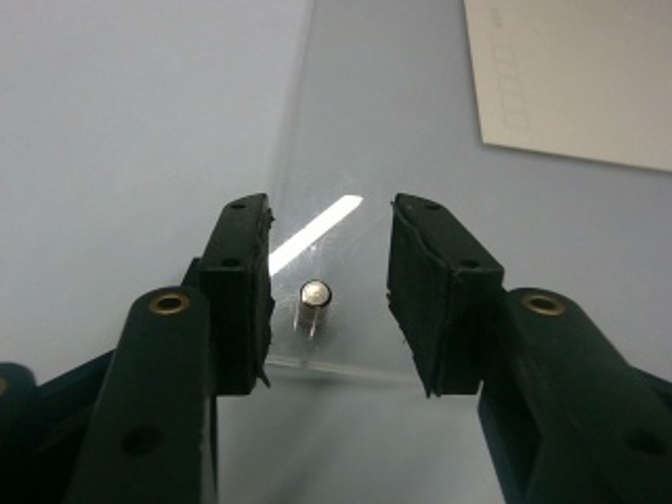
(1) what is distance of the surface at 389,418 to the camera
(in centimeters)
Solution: Maybe 11.4 cm.
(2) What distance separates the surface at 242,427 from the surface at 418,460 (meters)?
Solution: Straight line: 0.043 m.
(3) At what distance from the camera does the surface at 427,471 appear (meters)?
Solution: Somewhere near 0.109 m.
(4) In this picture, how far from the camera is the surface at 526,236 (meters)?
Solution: It's roughly 0.153 m from the lens.
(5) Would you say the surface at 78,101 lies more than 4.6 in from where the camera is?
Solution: Yes
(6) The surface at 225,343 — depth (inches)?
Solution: Maybe 3.2 in.
